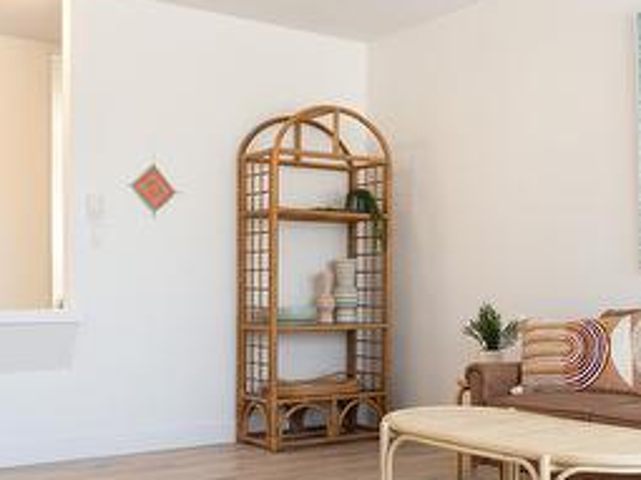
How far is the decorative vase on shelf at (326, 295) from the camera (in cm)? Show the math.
Endpoints: (326, 267), (328, 324)
Real span ≈ 35.5 cm
Span in the image = √((328 - 326)² + (324 - 267)²) = 57 px
Focal length ≈ 870 px
Depth = focal length × real span / span in the image = 870 × 35.5 / 57 = 541.8 cm
